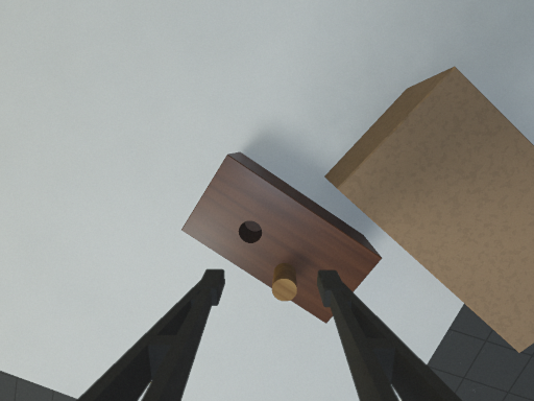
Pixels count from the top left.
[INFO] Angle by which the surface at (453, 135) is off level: 0°
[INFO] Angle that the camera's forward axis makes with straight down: 13°
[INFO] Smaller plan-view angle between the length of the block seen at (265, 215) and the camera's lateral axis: 33°
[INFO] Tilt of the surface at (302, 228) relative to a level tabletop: 0°
